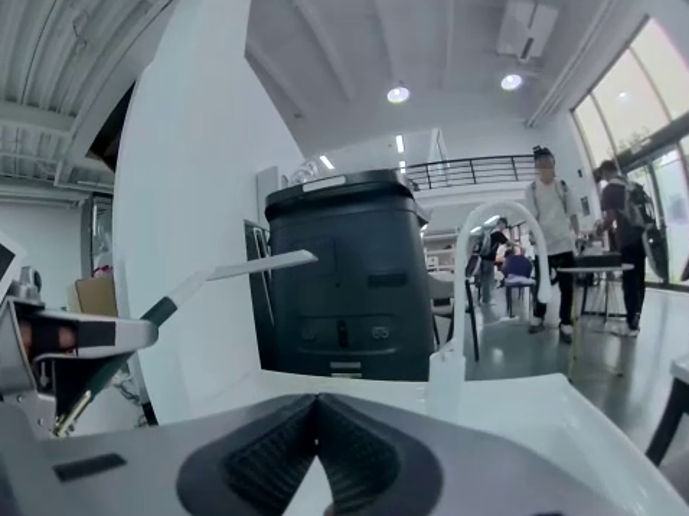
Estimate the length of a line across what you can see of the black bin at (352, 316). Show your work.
Real span: about 49.5 cm
Edges: (273, 283), (425, 273)
Span in pixels = sqrt((425 - 273)^2 + (283 - 273)^2) = 152 px
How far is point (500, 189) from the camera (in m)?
4.055
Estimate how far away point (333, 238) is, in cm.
65.3
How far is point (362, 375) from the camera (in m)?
0.643
